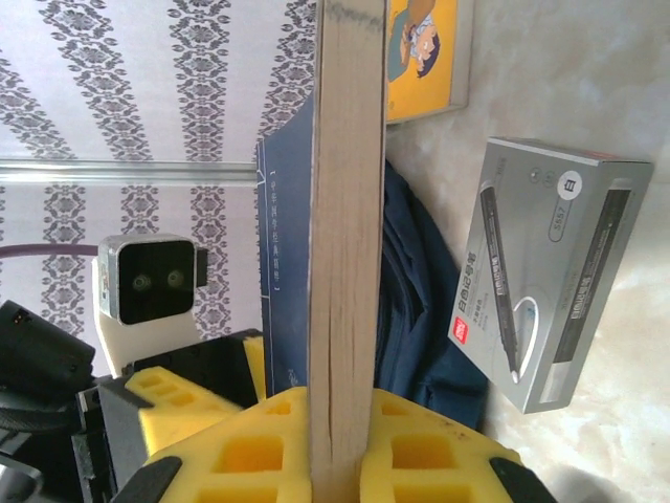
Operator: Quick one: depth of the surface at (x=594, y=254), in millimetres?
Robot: 204
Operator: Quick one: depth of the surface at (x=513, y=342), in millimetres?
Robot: 241
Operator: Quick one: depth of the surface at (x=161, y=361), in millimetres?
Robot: 207
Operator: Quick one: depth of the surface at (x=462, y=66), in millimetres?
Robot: 322
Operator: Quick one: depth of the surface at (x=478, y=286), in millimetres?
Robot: 270
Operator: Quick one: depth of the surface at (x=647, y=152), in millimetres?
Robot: 196
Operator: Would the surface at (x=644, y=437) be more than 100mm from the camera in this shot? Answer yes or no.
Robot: yes
